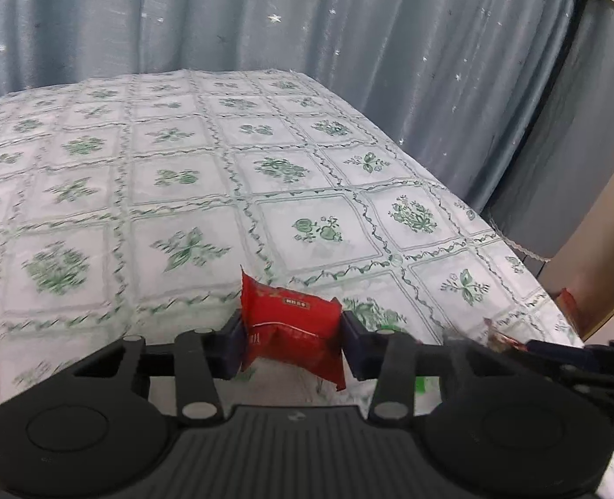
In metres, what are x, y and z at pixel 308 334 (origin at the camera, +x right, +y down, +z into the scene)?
(0.001, 0.036, 0.135)

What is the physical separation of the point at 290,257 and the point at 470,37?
40.07 inches

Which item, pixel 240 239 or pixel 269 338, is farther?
pixel 240 239

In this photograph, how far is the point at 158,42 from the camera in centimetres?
47.1

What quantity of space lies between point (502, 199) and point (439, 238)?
3.448 feet

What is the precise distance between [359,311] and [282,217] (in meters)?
0.100

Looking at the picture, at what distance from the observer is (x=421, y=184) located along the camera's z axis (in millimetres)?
346

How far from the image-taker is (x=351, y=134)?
406mm

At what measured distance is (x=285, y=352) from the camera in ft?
0.448

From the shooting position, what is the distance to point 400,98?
2.532 ft

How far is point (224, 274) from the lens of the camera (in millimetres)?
213

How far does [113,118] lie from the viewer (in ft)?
1.080

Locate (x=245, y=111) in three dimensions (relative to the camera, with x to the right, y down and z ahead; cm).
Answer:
(-8.1, -18.3, 40.1)

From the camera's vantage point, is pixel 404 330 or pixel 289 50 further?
pixel 289 50

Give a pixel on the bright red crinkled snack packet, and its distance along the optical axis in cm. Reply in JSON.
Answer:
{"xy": [293, 333], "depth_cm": 13.5}

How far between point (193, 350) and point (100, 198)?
8.37 inches

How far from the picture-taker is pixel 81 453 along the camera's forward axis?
40 mm

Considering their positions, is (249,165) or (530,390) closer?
(530,390)
